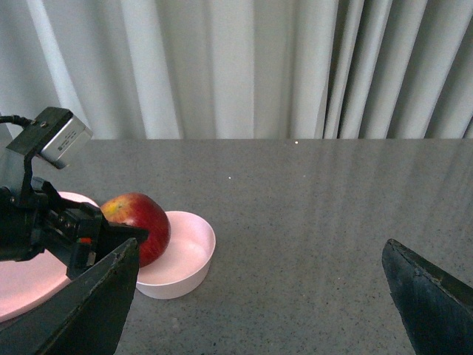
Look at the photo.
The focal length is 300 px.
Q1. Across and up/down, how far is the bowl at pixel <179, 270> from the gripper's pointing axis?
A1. Left: 8.2 centimeters, down: 21.8 centimeters

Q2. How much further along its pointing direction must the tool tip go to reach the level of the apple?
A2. About 19.1 centimeters

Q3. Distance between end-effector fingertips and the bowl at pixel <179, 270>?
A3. About 30.2 centimeters

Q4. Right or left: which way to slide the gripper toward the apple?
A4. Left

